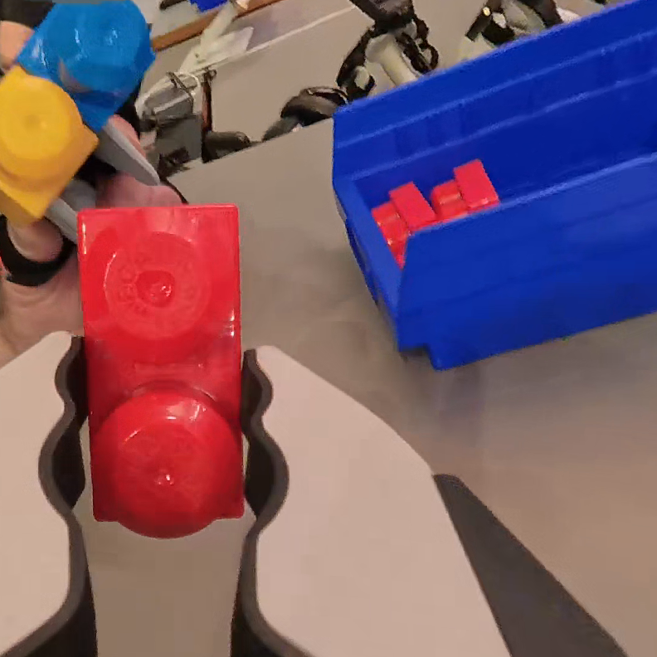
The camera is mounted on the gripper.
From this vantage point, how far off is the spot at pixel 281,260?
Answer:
About 58.0 centimetres
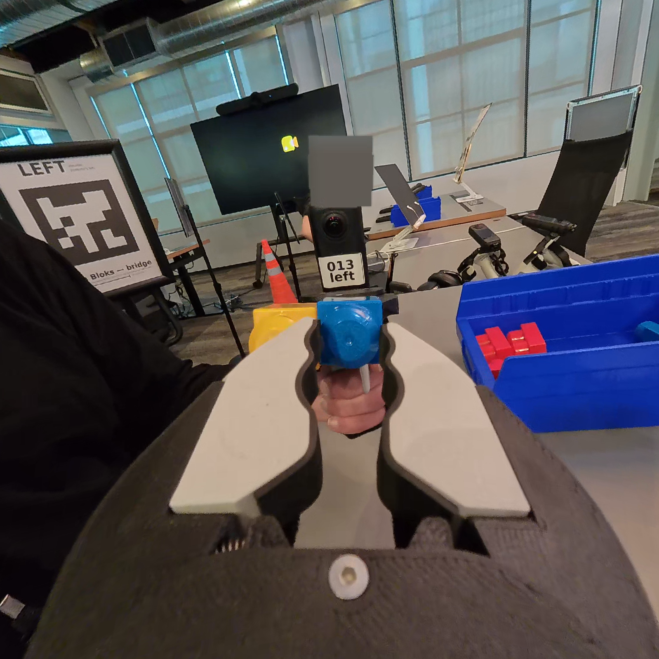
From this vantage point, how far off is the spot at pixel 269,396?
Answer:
About 8.9 centimetres
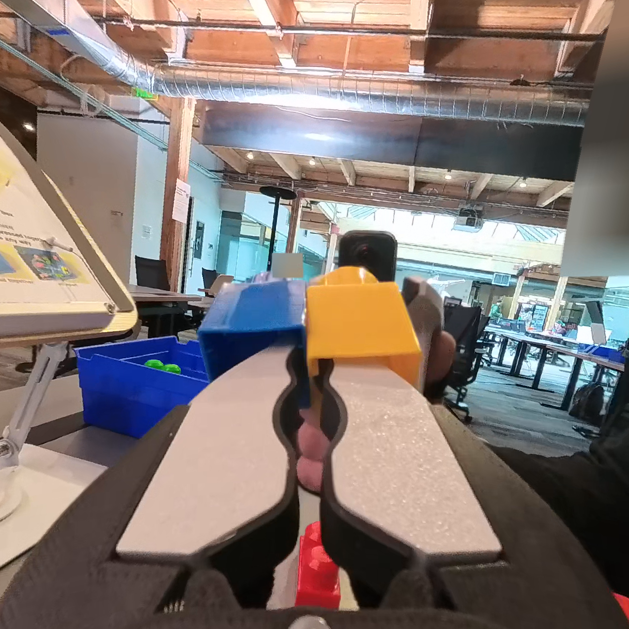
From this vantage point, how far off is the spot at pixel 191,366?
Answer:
About 67.3 centimetres
